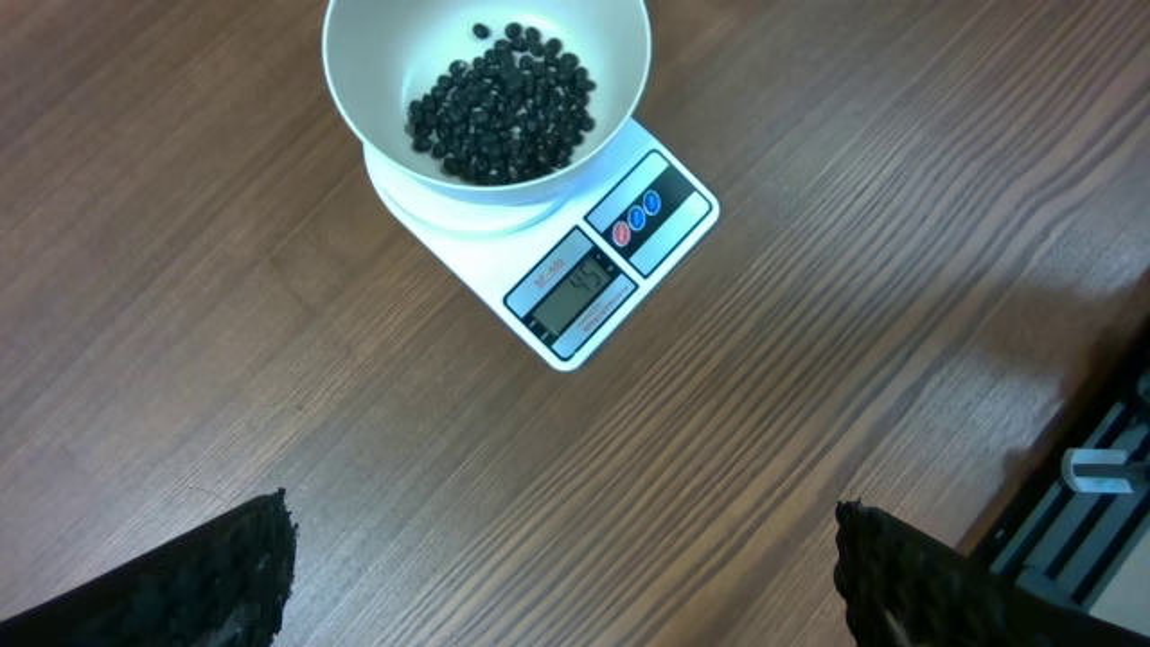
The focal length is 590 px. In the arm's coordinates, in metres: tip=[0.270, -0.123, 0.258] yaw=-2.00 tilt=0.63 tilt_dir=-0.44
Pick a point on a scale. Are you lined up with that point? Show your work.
Scale: at (565, 259)
Spot straight below the gripper: (570, 455)
Error right in the picture ≈ -0.005 m
Error up in the picture ≈ 0.120 m
Picture right, in the arm's axes = (cos(yaw), sin(yaw)) = (cos(-2.00), sin(-2.00)) = (-0.416, -0.909)
Picture up, in the arm's axes = (-sin(yaw), cos(yaw)) = (0.909, -0.416)
Move = error right × picture right + error up × picture up = -0.005 × (-0.416, -0.909) + 0.120 × (0.909, -0.416) = (0.111, -0.045) m
Goal = tip + move = (0.270, -0.123) + (0.111, -0.045) = (0.381, -0.168) m
Length of the move = √(0.111² + (-0.045)²) = 0.120 m
Lined up (within 0.02 m)? 0.120 ≥ 0.02, so no
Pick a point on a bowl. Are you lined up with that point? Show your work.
Bowl: at (392, 38)
Spot straight below the gripper: (570, 455)
Error right in the picture ≈ -0.107 m
Error up in the picture ≈ 0.238 m
Picture right, in the arm's axes = (cos(yaw), sin(yaw)) = (cos(-2.00), sin(-2.00)) = (-0.416, -0.909)
Picture up, in the arm's axes = (-sin(yaw), cos(yaw)) = (0.909, -0.416)
Move = error right × picture right + error up × picture up = -0.107 × (-0.416, -0.909) + 0.238 × (0.909, -0.416) = (0.261, -0.002) m
Goal = tip + move = (0.270, -0.123) + (0.261, -0.002) = (0.531, -0.125) m
Length of the move = √(0.261² + (-0.002)²) = 0.261 m
Lined up (within 0.02 m)? 0.261 ≥ 0.02, so no
